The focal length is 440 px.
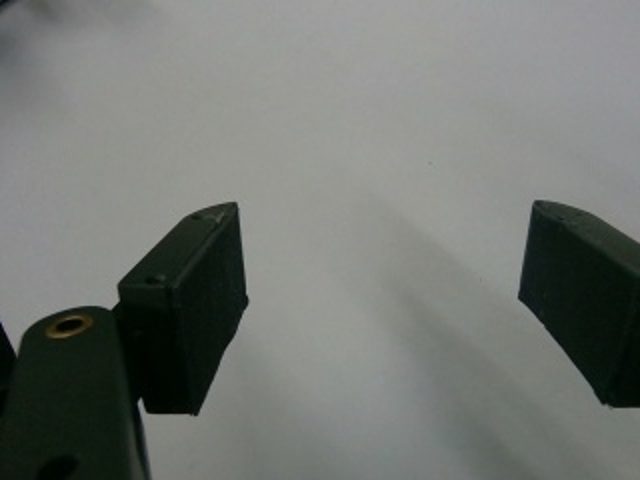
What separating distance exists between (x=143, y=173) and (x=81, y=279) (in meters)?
0.061

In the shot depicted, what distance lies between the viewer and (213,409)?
0.163m

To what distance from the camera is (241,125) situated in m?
0.232

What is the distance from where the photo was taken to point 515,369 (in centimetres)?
13.8

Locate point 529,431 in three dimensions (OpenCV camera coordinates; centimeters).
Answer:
(6.5, 5.9, 12.9)

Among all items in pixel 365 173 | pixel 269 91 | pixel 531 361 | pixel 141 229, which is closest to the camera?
pixel 531 361

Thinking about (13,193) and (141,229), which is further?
(13,193)

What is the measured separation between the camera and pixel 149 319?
7.2cm

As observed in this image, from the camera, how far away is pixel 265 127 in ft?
0.740

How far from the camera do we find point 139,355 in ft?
0.244

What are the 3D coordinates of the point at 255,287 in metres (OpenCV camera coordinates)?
(-0.026, 0.020, 0.183)

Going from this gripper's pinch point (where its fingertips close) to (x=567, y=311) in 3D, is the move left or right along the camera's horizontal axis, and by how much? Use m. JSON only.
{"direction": "right", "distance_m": 0.035}

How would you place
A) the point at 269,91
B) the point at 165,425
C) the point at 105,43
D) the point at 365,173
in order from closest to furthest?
the point at 165,425 → the point at 365,173 → the point at 269,91 → the point at 105,43

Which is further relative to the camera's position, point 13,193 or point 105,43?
point 105,43

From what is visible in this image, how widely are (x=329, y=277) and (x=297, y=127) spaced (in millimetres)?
86

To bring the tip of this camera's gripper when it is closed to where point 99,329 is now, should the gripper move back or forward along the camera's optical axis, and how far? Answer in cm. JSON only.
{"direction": "back", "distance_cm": 4.0}

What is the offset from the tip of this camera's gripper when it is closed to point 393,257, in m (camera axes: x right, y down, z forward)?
(0.012, -0.002, 0.060)

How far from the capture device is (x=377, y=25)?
240 mm

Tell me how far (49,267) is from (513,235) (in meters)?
0.215

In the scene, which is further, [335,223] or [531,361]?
[335,223]

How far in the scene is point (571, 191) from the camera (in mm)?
162

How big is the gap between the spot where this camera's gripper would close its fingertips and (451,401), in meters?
0.059

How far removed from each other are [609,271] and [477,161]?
113mm

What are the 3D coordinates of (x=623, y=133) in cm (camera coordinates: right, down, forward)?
(12.4, -4.4, 16.7)

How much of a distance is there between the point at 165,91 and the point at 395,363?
0.209 m

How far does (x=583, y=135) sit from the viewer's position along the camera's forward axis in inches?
6.78
